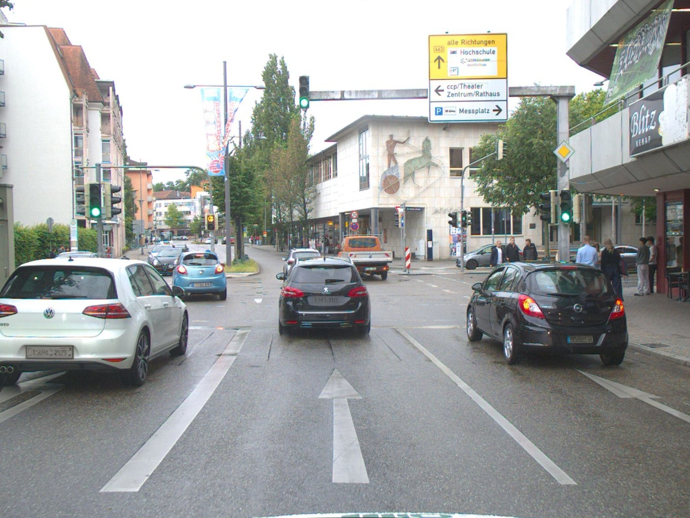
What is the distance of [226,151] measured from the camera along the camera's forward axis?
132ft

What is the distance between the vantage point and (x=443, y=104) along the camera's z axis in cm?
1821

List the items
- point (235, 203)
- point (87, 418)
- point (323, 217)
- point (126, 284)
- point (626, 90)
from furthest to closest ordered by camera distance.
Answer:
point (323, 217), point (235, 203), point (626, 90), point (126, 284), point (87, 418)

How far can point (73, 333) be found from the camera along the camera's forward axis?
765 centimetres

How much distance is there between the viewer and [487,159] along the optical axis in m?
36.8

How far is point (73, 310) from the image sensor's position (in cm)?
764

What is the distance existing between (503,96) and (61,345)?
1371cm

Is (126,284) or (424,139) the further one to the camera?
(424,139)

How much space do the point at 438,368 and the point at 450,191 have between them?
43.0 metres

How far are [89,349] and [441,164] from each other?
45.5 m

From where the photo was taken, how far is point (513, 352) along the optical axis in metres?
10.0

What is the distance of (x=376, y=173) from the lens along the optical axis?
1976 inches

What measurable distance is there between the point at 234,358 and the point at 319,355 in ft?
4.42

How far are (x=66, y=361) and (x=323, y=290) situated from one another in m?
5.59

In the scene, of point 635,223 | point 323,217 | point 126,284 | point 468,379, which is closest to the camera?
point 126,284

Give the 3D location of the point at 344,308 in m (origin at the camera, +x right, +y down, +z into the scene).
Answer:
(-0.01, 0.85, 12.61)

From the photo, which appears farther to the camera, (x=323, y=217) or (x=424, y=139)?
(x=323, y=217)

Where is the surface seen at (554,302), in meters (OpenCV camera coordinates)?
(2.86, 0.56, 9.43)

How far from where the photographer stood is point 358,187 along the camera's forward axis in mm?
54155

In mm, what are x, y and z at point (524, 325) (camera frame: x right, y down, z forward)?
(2493, 877, 9646)

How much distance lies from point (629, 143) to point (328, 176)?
56372 mm

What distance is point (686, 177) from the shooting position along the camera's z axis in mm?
15756
